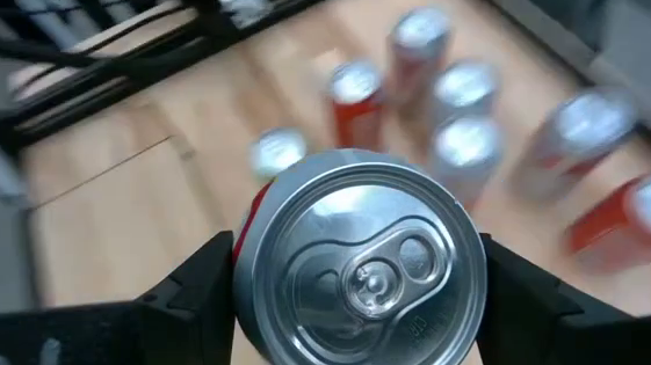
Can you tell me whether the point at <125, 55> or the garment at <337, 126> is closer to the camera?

Garment not visible.

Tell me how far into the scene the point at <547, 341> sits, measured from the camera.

0.063 metres.

